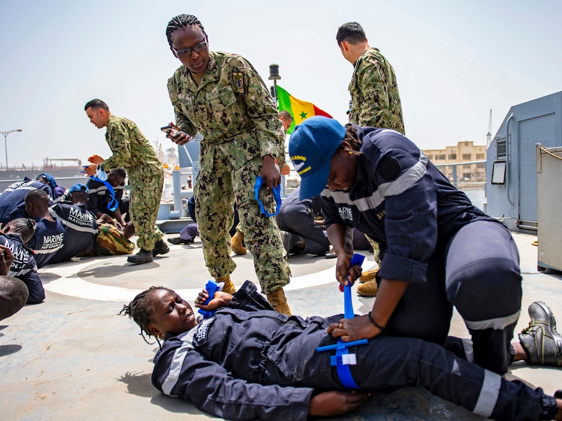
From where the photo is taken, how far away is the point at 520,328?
2.51 m

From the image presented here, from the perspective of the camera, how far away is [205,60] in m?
2.92

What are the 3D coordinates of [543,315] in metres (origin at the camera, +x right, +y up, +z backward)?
(1.29, -0.52, -2.16)

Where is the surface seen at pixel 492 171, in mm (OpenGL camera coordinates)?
(3039, 560, -6316)

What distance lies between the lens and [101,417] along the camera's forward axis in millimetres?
1769

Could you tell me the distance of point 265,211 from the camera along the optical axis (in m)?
2.85

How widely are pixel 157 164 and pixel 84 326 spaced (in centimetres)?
289

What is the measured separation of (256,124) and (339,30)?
1459 mm

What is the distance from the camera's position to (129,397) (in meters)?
1.94

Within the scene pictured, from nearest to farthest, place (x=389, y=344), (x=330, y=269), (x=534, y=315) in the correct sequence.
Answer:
(x=389, y=344) → (x=534, y=315) → (x=330, y=269)

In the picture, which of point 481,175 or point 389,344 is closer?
point 389,344

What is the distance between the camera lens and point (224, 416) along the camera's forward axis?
1710 mm

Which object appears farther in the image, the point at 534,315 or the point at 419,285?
the point at 534,315

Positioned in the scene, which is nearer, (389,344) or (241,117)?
(389,344)

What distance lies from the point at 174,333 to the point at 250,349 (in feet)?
1.58

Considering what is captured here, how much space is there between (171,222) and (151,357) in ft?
19.9

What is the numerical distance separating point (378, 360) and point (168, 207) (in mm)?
8020

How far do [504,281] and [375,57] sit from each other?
2.43m

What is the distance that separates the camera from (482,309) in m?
1.62

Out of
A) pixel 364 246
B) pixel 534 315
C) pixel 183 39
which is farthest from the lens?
pixel 364 246

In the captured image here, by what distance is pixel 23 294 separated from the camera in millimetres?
2717

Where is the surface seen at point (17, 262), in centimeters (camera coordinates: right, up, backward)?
(-198, -39, -327)

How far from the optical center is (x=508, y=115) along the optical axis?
594 centimetres
